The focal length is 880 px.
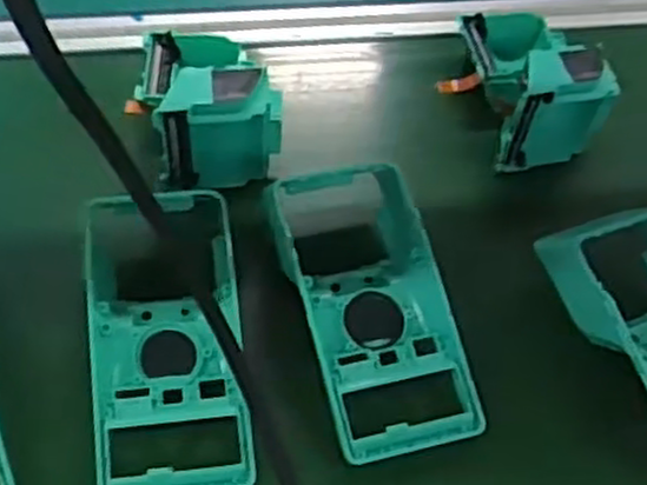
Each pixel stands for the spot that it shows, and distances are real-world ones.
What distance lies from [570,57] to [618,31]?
15.4cm

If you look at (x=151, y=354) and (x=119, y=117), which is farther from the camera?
(x=119, y=117)

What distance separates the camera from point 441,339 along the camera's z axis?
0.50 metres

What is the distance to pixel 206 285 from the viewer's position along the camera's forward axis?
20.96 inches

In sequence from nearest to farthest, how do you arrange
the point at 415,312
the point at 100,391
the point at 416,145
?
the point at 100,391, the point at 415,312, the point at 416,145

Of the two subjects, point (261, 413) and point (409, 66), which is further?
point (409, 66)

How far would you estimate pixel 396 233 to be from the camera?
0.56 m

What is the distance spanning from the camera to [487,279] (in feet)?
2.10

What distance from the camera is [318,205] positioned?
0.58 m

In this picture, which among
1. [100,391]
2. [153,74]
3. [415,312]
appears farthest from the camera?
[153,74]

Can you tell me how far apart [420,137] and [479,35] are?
0.09 m

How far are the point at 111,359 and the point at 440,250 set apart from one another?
285 mm

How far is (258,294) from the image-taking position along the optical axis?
543 mm

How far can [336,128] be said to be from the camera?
2.270 feet

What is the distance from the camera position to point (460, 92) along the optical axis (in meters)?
0.66

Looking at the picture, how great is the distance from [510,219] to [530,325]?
0.08 metres

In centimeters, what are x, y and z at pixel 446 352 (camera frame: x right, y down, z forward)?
(6.9, 6.2, 49.9)

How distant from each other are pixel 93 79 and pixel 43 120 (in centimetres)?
4.7

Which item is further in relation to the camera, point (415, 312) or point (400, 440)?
point (415, 312)

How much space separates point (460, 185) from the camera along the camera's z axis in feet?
2.17

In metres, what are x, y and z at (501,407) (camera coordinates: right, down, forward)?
(0.126, 0.117, 0.624)

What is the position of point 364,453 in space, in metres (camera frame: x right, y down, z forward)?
(0.022, 0.112, 0.466)

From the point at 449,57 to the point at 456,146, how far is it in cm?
6.8
